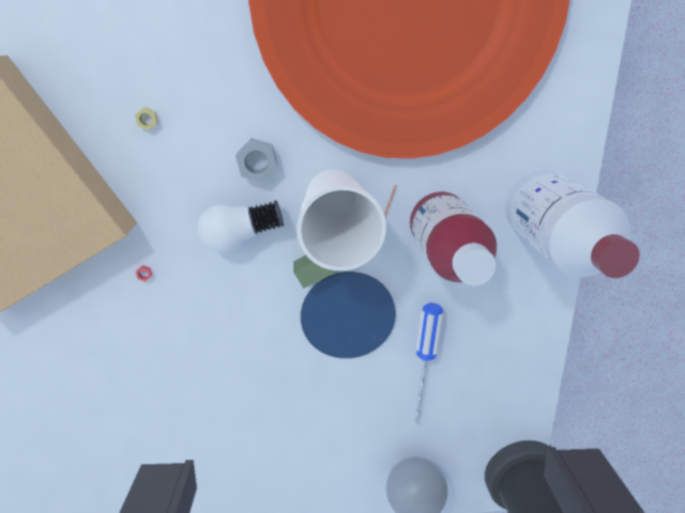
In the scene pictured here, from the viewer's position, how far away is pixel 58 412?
0.581 meters

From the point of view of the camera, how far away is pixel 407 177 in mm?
522

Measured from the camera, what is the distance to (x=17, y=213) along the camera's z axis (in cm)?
46.5

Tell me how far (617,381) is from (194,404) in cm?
141.4

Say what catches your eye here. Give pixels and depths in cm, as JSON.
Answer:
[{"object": "nut", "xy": [254, 172], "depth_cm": 49.4}, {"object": "cup", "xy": [339, 222], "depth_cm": 51.3}, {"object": "coaster", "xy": [348, 314], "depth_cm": 56.4}, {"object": "bottle", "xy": [454, 238], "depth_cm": 44.5}, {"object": "bulb", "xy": [237, 224], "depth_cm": 48.7}, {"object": "block", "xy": [309, 271], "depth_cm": 51.8}]

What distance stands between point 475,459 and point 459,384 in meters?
0.106

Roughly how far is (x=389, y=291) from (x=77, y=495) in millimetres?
410

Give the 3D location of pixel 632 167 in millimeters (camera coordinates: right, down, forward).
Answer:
(711, -219, 1393)

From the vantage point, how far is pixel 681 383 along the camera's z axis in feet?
5.409

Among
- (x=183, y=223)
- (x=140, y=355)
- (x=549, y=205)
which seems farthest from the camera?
(x=140, y=355)

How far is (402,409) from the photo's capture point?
2.022 feet

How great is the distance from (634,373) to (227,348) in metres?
1.437

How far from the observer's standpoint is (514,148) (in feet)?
1.705

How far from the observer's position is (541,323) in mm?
591

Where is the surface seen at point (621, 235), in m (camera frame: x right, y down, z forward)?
(0.204, -0.015, 0.414)

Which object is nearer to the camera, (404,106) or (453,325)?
(404,106)

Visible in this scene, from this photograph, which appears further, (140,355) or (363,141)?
(140,355)

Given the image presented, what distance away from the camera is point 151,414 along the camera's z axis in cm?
59.1
